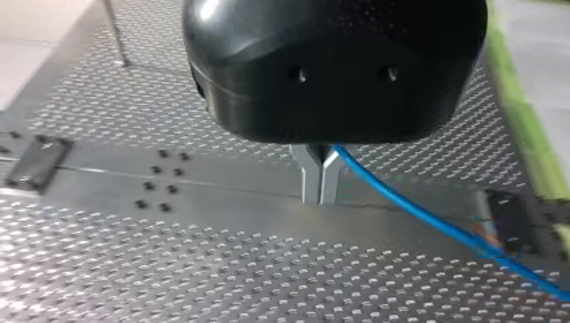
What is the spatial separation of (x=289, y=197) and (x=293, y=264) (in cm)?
9.8

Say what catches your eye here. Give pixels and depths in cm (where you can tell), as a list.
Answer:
- cable (429, 218)
- dark mount (515, 213): 54.5 cm

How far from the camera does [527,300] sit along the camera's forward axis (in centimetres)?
46.5

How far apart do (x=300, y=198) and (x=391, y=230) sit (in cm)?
12.4

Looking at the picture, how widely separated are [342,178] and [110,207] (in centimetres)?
30.5

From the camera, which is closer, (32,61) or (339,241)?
(339,241)

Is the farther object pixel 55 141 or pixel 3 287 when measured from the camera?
pixel 55 141

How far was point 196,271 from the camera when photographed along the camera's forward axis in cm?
46.4

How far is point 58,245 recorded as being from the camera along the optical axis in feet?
1.55

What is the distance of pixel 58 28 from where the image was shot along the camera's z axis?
176.3 centimetres

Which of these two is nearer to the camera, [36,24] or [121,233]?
[121,233]

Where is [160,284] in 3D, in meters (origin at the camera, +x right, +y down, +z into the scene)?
(-0.142, 0.121, 0.450)

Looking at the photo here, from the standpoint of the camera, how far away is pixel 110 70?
69.1 centimetres

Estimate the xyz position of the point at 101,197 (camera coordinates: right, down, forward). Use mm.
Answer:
(-239, 29, 521)

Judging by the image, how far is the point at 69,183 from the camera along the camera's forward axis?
531 mm

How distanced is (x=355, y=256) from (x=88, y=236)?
31.8 centimetres

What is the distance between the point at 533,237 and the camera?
0.52 m

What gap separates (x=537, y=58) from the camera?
0.81 metres
